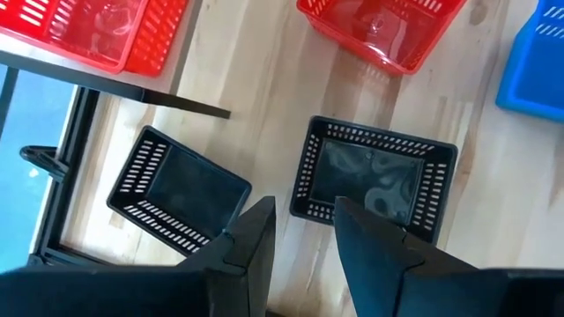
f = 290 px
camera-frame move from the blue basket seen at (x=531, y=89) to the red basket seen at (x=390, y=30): 15 cm to the left, 8 cm up and 3 cm forward
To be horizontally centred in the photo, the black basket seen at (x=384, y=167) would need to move left.
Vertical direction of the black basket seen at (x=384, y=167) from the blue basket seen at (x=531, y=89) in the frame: down
